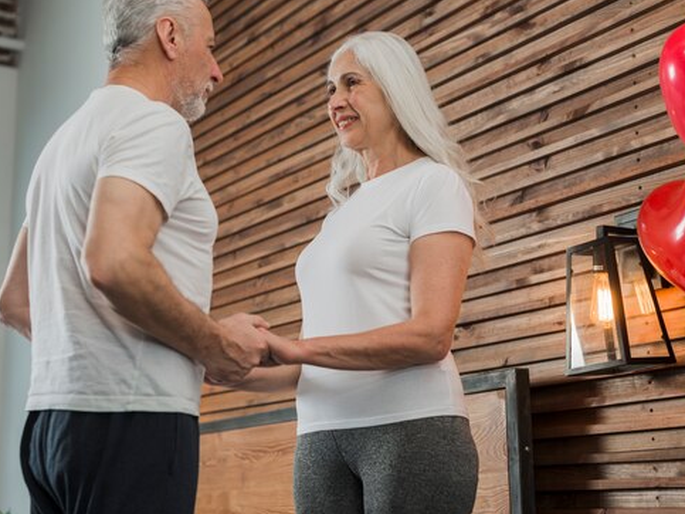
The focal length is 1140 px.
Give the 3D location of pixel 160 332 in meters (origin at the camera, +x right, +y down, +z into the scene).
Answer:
(-0.24, 0.10, 1.48)

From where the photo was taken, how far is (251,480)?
3444mm

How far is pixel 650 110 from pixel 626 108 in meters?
0.08

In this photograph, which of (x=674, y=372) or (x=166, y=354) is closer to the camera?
(x=166, y=354)

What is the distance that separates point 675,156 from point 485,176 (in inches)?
26.1

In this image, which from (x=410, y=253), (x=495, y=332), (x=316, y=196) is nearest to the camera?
(x=410, y=253)

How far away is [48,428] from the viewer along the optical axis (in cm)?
151

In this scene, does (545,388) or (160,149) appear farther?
(545,388)

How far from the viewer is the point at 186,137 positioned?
158 cm

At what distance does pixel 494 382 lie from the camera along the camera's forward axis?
8.56 feet

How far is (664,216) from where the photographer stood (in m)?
1.84

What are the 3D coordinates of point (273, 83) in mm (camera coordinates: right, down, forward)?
(-253, -632, 4140)

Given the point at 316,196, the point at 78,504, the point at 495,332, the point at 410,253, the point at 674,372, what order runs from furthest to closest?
1. the point at 316,196
2. the point at 495,332
3. the point at 674,372
4. the point at 410,253
5. the point at 78,504

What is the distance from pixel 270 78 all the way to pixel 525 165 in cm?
157

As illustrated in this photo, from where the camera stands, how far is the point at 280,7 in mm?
4165

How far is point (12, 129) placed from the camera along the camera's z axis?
669 cm

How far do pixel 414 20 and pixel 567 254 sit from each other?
118cm

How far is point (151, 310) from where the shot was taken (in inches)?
57.5

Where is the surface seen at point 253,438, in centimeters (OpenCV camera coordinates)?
(-27, 55, 346)

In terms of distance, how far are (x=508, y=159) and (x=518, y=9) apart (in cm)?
39

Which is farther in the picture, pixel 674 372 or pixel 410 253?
pixel 674 372

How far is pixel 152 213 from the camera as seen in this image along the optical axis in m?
1.49

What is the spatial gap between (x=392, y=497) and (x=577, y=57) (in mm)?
1400
